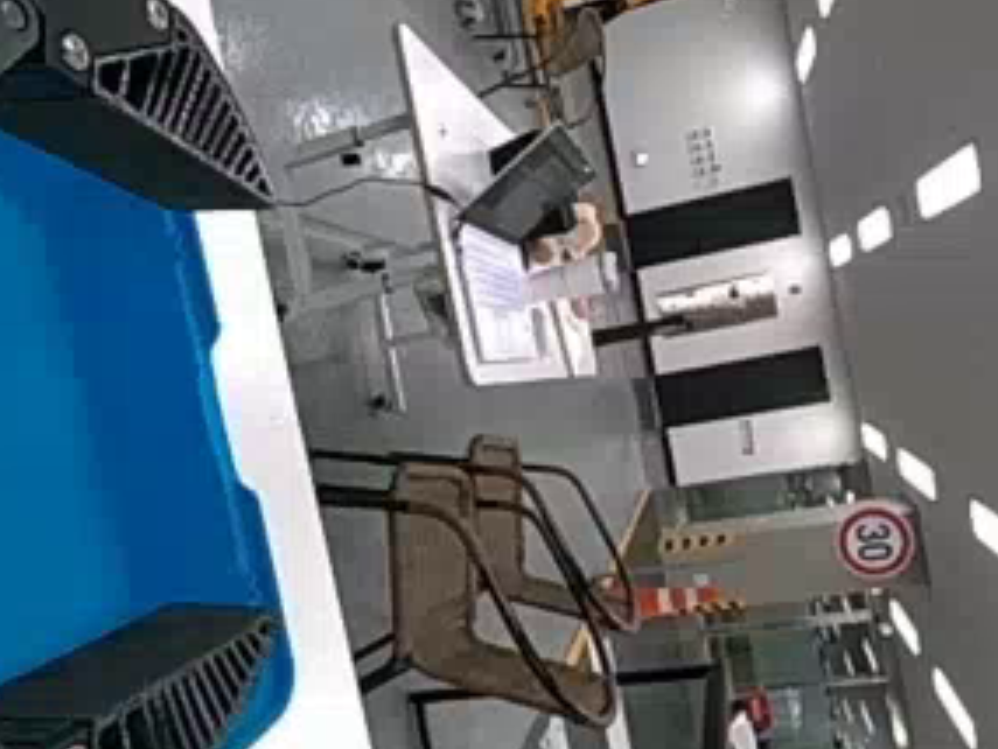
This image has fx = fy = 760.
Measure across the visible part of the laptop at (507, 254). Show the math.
Real size ≈ 36.6 cm
Opposite edges: (479, 347), (547, 130)
Size in pixels = √((547 − 479)² + (347 − 130)²) = 227 px
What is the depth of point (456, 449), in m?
3.11
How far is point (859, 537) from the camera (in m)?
4.75
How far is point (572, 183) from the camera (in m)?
1.51
